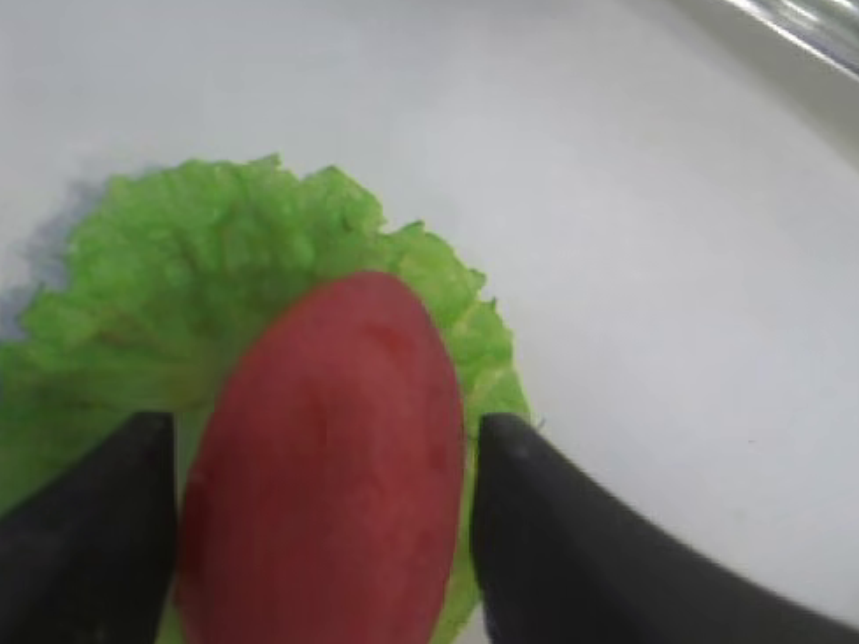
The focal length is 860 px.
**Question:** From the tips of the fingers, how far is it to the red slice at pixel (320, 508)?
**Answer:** The gap is 0.7 cm.

